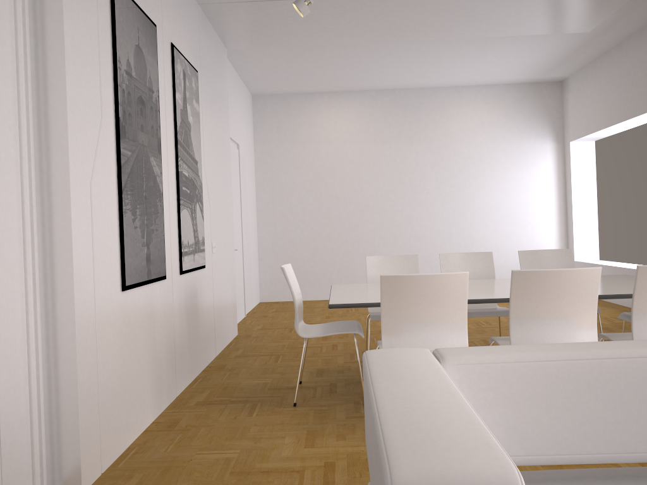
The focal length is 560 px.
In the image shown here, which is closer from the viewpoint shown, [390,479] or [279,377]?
[390,479]

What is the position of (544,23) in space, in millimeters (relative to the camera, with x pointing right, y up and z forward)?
(2393, 2246, 6054)

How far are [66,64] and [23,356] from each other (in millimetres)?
1337

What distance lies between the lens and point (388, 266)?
5.03 meters

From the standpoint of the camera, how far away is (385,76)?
338 inches

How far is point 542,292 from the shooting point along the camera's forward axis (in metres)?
2.99

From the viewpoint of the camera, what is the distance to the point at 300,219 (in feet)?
31.0

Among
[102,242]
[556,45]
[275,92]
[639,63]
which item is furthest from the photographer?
[275,92]

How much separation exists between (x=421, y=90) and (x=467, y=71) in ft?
3.49

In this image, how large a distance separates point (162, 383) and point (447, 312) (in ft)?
6.55

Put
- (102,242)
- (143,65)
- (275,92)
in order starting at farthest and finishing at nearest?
(275,92) > (143,65) > (102,242)

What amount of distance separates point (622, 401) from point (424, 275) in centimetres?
165

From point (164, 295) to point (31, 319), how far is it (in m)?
1.42

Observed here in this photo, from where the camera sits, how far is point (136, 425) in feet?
10.8

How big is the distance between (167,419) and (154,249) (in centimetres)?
110

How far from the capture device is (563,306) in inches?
119

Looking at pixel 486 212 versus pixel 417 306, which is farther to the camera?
pixel 486 212

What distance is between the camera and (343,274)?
943cm

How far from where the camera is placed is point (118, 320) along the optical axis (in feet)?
10.1

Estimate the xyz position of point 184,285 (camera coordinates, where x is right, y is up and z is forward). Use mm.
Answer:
(-1091, -431, 4389)

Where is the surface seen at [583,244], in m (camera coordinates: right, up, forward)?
(4.22, -0.23, 9.09)

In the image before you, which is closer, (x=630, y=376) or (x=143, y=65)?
(x=630, y=376)

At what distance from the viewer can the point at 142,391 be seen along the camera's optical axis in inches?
134
